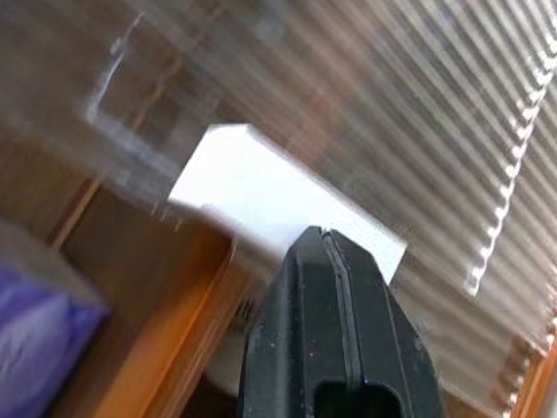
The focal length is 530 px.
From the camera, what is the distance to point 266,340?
2.87 inches

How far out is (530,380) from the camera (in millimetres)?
203

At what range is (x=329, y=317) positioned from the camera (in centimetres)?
7.4

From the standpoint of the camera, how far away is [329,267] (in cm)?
8.3

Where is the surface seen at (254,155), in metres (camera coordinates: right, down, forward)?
(-0.005, -0.011, 0.110)

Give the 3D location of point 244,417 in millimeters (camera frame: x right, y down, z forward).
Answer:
(-4, 26, 66)

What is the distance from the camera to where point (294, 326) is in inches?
2.87

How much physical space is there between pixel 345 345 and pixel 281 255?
0.037 meters

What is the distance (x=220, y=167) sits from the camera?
0.351 feet

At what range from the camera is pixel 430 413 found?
6.5 cm

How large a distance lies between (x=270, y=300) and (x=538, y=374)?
0.168m

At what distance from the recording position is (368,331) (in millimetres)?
73

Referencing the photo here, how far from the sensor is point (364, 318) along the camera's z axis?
75 mm

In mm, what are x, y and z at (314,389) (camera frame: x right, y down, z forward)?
(5, 23, 67)
